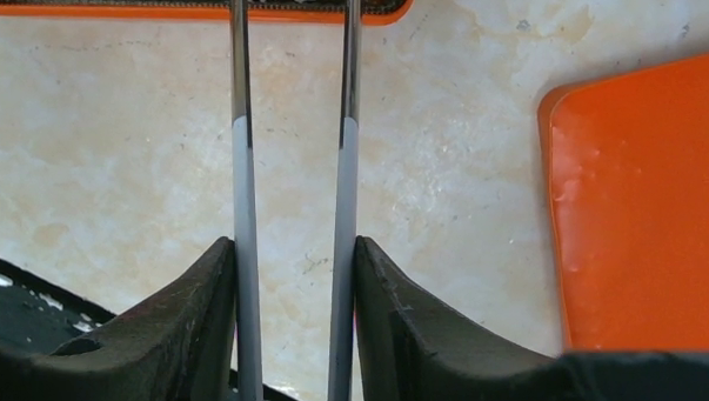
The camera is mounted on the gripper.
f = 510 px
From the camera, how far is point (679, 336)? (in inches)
13.2 in
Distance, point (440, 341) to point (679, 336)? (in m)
0.323 m
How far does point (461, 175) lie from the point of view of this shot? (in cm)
29.5 cm
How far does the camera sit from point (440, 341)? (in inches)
3.1 in
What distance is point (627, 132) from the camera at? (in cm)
29.0 cm
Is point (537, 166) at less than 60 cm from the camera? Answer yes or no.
Yes
